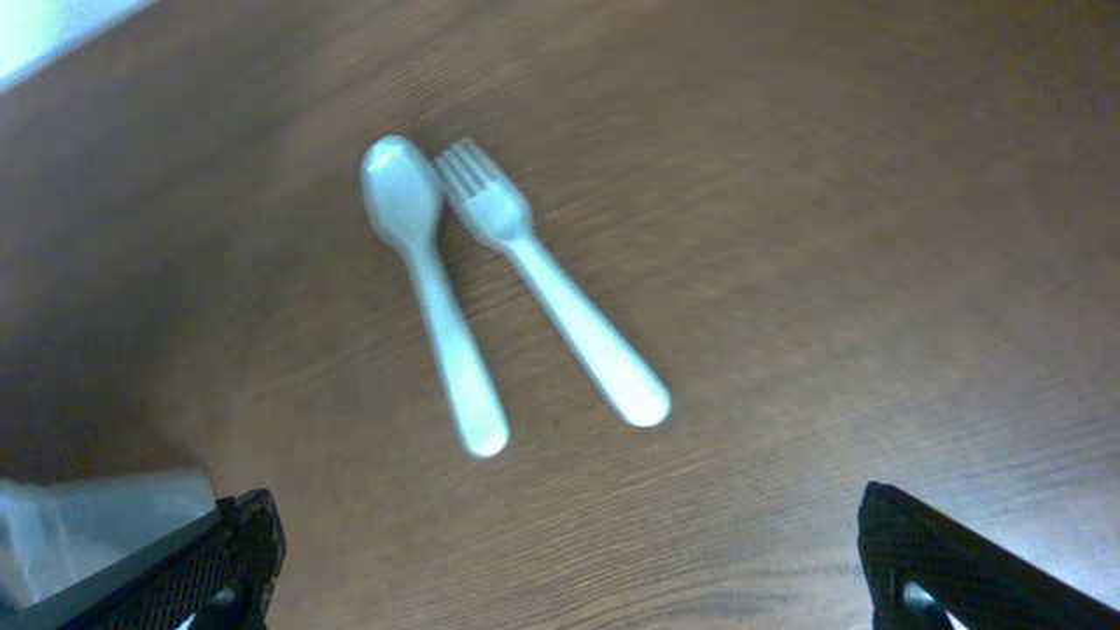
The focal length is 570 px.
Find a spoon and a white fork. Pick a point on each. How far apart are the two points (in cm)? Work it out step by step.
Spoon: pixel (398, 175), depth ≈ 28.1 cm
White fork: pixel (487, 200), depth ≈ 27.5 cm
Gap in the image plane ≈ 4.7 cm
Depth gap = 28.1 - 27.5 = 0.6 cm
Total distance = sqrt(gap in the image plane^2 + depth gap^2) = sqrt(4.7^2 + 0.6^2) = 4.7 cm
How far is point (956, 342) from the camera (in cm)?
24.0
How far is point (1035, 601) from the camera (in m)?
0.061
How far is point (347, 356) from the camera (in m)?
0.287
